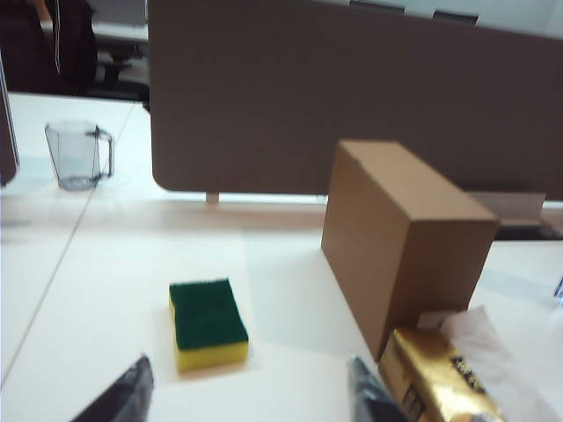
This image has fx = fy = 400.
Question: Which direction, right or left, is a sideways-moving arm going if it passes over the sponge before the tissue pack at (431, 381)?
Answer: right

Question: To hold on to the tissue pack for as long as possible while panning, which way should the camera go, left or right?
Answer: right

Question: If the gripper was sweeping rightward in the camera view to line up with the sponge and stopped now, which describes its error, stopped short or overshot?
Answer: overshot

